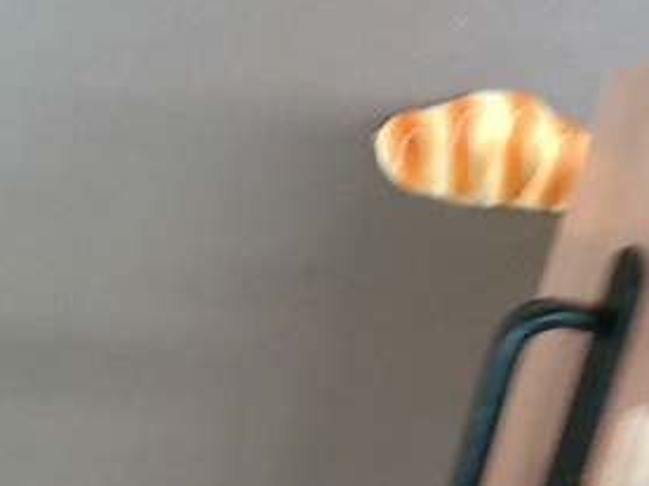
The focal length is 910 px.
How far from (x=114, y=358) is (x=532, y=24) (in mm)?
299

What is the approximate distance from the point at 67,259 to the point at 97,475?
0.415 ft

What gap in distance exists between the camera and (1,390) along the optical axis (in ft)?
1.756

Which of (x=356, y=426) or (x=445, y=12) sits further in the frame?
(x=356, y=426)

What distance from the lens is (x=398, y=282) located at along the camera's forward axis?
52.1cm

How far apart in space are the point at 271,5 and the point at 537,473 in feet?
1.036

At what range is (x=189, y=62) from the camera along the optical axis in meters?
0.504

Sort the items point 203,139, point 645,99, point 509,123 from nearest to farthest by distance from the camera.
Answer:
point 645,99 → point 509,123 → point 203,139

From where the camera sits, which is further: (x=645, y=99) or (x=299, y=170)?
(x=299, y=170)

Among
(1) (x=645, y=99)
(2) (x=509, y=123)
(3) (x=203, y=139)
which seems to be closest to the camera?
(1) (x=645, y=99)

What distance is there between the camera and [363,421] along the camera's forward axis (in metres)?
0.535

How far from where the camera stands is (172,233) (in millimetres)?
519

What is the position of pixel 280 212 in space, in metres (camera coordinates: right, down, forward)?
(-0.023, -0.017, 0.516)

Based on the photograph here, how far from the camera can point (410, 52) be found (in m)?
0.501

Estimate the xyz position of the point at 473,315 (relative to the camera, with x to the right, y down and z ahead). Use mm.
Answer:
(87, 42, 524)

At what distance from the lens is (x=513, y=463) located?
283 millimetres

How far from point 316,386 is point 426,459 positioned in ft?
0.262

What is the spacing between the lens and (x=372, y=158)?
51.0 cm

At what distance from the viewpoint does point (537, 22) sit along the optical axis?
49.7 centimetres

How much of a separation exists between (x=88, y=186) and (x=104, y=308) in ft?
0.223

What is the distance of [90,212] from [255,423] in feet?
0.491

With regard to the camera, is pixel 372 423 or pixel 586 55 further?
pixel 372 423

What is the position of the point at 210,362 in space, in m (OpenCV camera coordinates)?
(-0.063, 0.068, 0.531)
